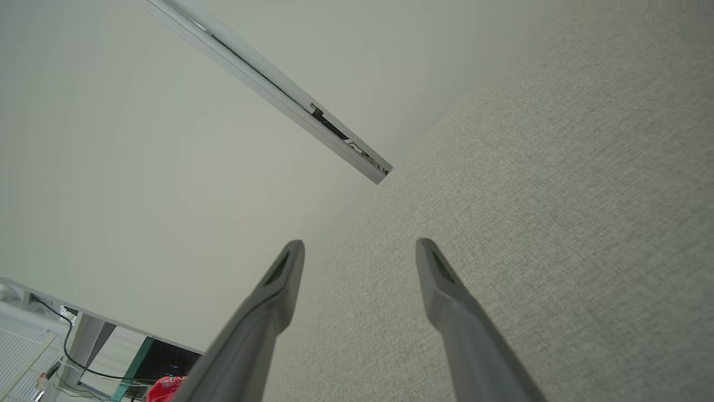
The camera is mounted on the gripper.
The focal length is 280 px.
### nearer the camera? the point at x=119, y=245 or the point at x=442, y=150
A) the point at x=119, y=245
B) the point at x=442, y=150
B)

### nearer the camera? the point at x=481, y=238 or the point at x=428, y=73
A) the point at x=428, y=73
B) the point at x=481, y=238
B)

### nearer the camera? the point at x=352, y=197 or the point at x=403, y=328
A) the point at x=352, y=197
B) the point at x=403, y=328
B)

